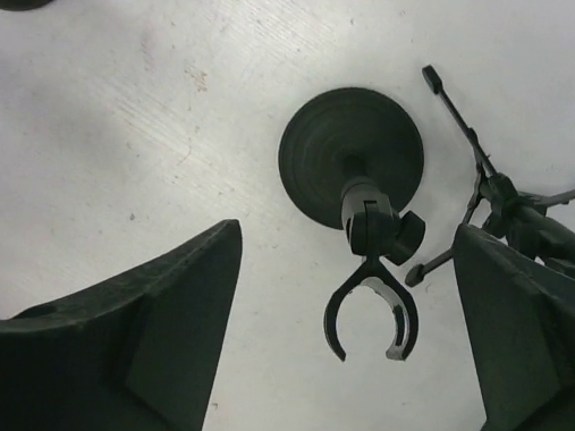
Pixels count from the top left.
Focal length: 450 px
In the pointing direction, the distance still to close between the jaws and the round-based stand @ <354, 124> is 16.8 cm.
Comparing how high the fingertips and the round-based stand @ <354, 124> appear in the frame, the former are lower.
